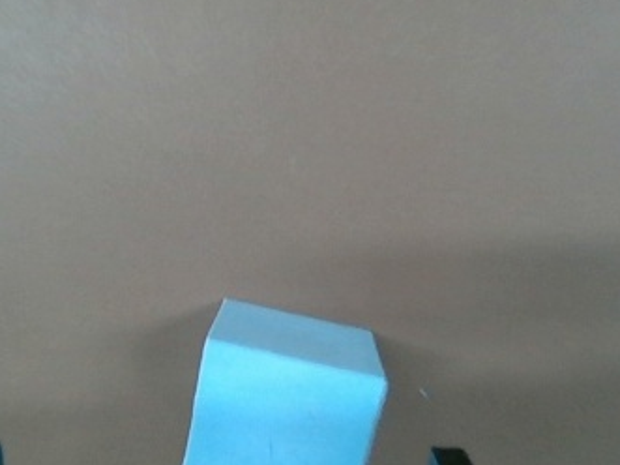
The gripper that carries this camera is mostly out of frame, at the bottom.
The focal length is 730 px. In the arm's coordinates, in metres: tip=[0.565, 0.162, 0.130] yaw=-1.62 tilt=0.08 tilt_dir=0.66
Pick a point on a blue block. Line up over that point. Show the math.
Blue block: pixel (293, 385)
Spot straight below the gripper: (247, 371)
Error right in the image: about 0.014 m
Error up in the image: about -0.004 m
Image right, in the arm's axes = (cos(yaw), sin(yaw)) = (cos(-1.62), sin(-1.62)) = (-0.049, -0.999)
Image up, in the arm's axes = (-sin(yaw), cos(yaw)) = (0.999, -0.049)
Move = error right * image right + error up * image up = 0.014 * (-0.049, -0.999) + (-0.004) * (0.999, -0.049) = (-0.005, -0.014) m
Target = tip + move = (0.565, 0.162) + (-0.005, -0.014) = (0.560, 0.148) m
Distance to move = sqrt((-0.005)^2 + (-0.014)^2) = 0.015 m
Lined up to begin with (within 0.02 m)? 0.015 < 0.02, so yes
